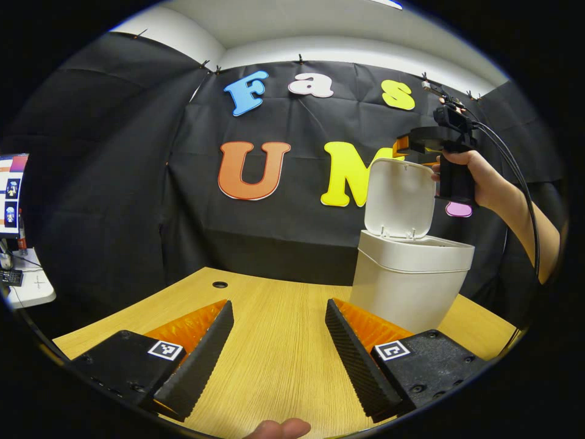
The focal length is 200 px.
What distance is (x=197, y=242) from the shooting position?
0.71m

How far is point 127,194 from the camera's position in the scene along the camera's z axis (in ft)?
1.65

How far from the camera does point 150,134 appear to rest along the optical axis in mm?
547

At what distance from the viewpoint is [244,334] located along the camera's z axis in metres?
0.31

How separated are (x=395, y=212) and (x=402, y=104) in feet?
2.31

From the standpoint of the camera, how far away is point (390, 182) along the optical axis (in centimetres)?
35.6

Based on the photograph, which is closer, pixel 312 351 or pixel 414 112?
pixel 312 351

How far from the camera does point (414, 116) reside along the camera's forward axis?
631 millimetres

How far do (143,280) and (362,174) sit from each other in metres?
0.97

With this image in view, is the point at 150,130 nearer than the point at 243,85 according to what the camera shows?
Yes

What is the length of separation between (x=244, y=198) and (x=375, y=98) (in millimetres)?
750

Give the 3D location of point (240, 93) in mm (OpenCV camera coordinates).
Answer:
(-227, -655, 690)

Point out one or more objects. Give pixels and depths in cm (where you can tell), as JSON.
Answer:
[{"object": "pale wooden counter", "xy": [273, 366], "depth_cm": 23.5}, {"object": "white plastic garbage bin", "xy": [407, 286], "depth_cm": 22.0}, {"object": "monitor", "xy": [7, 194]}]

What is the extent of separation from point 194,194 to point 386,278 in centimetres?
71.3

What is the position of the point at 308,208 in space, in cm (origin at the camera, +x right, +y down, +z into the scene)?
(5.4, -4.5, 67.3)

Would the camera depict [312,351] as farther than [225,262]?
No

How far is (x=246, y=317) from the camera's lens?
375mm

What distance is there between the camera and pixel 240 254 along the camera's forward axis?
69.0 centimetres
